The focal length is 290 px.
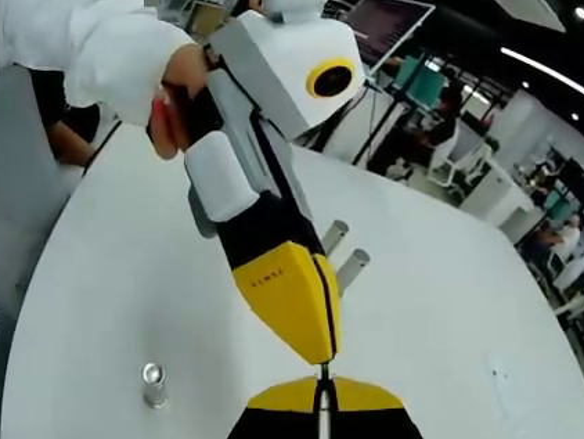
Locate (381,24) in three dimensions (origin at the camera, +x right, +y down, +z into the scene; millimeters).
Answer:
(212, -500, 598)

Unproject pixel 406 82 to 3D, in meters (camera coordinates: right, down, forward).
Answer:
(0.690, -0.872, 1.595)

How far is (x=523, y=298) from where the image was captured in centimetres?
56.8

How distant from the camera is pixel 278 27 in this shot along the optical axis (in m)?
0.118

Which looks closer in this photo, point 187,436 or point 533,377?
point 187,436

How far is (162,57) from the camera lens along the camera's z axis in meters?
0.141

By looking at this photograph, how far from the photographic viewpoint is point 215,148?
0.103 meters

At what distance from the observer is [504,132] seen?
4413mm

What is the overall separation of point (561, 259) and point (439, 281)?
13.204 ft

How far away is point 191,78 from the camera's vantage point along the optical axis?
4.92 inches

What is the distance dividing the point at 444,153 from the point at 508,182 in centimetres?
118.5

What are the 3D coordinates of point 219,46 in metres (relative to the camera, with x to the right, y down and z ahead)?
(-0.037, -0.087, 0.125)

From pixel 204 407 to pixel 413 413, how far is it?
209mm

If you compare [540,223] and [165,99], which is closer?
[165,99]

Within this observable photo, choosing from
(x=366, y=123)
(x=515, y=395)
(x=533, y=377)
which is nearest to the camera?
(x=515, y=395)

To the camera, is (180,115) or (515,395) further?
(515,395)

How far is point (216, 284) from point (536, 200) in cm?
429.9

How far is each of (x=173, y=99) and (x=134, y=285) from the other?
0.552 ft

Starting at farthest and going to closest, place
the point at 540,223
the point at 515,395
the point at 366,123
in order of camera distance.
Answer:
the point at 540,223 > the point at 366,123 > the point at 515,395

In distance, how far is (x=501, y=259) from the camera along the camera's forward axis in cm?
66.9

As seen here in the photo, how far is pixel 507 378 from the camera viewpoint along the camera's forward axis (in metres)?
0.324

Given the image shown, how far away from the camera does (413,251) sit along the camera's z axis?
46.8 centimetres

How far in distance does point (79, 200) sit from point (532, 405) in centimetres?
72.8
